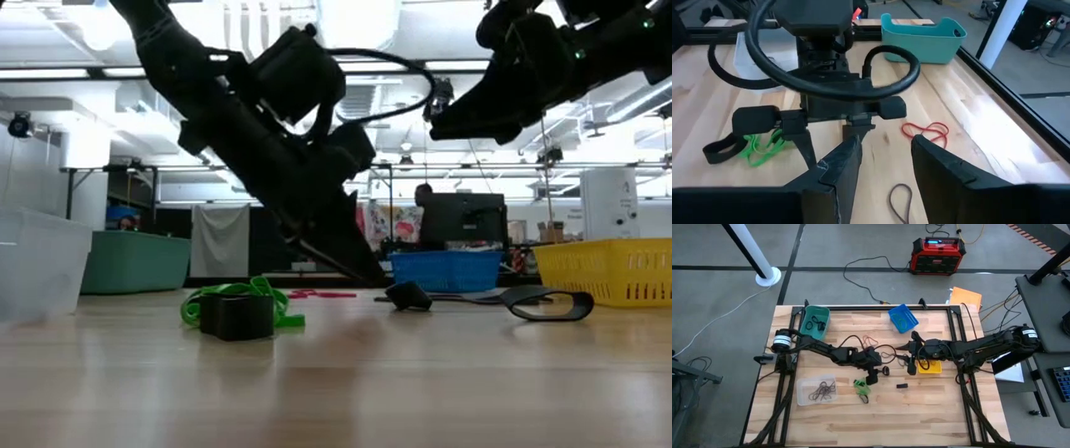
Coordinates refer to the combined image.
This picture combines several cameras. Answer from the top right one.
(1) What distance is the teal basket located at (921, 38) from the robot's fingertips in meters? Leave out the unit.
Solution: 0.409
